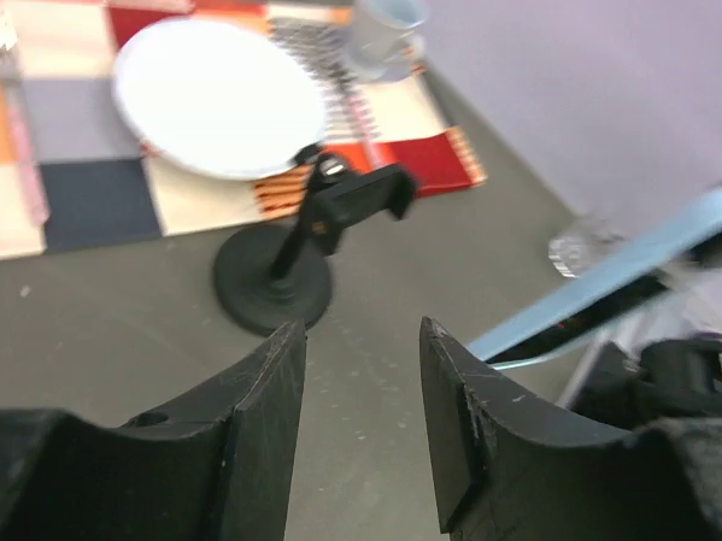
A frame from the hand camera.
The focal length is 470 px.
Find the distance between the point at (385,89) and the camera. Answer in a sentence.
In camera coordinates, the point at (385,89) has a depth of 620 millimeters.
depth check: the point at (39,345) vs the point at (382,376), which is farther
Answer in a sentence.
Measured from the camera, the farther of the point at (39,345) and the point at (382,376) is the point at (382,376).
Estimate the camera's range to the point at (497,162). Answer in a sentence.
The range from the camera to the point at (497,162) is 651 millimeters.
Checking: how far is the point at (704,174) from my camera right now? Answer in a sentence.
The image puts the point at (704,174) at a depth of 592 millimeters.
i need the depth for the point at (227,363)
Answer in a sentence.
The range from the camera to the point at (227,363) is 394 millimeters.
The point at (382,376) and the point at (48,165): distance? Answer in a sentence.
The estimated distance from the point at (48,165) to the point at (382,376) is 352 millimeters.
